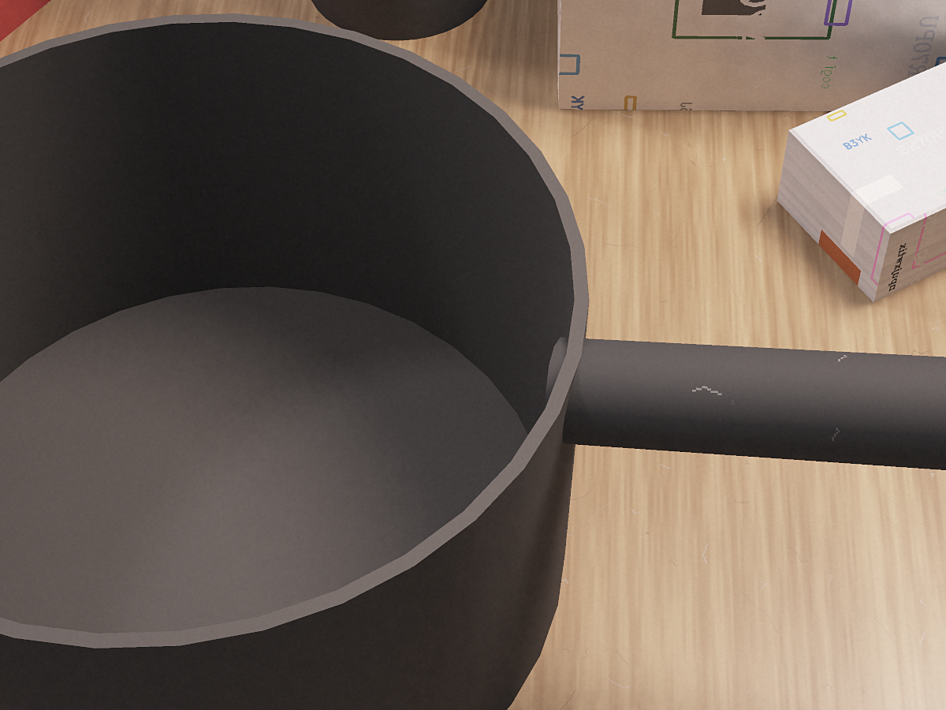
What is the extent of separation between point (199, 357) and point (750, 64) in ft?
0.592

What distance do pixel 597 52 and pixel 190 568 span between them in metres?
0.193

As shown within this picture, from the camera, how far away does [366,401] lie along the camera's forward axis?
46.6 cm

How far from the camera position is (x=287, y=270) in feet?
1.593

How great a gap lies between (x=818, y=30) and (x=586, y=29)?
0.066m

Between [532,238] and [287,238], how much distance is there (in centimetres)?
9.3

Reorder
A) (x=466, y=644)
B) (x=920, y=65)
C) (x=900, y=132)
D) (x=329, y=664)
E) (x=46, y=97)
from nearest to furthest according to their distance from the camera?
(x=329, y=664) < (x=466, y=644) < (x=46, y=97) < (x=900, y=132) < (x=920, y=65)

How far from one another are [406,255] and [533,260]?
0.200ft

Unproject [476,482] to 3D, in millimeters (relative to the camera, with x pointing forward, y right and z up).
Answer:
(450, 1, -32)

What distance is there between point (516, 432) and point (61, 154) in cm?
13.2

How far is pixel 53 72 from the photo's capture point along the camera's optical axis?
423mm

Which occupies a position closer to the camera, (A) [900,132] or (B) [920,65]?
(A) [900,132]

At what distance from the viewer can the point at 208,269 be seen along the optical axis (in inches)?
19.11

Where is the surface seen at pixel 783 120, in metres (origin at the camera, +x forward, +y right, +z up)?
(0.536, 0.092, 0.070)

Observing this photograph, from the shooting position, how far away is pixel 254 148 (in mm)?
453

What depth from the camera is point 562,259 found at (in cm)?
38.6

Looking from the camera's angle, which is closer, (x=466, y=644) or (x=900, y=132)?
(x=466, y=644)

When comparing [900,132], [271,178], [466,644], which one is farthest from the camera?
[900,132]

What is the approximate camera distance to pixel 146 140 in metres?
0.447

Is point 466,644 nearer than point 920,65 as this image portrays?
Yes

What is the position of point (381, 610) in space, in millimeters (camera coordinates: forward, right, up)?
(332, -17, -47)

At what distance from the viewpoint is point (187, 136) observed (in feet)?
1.474

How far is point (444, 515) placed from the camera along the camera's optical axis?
444mm
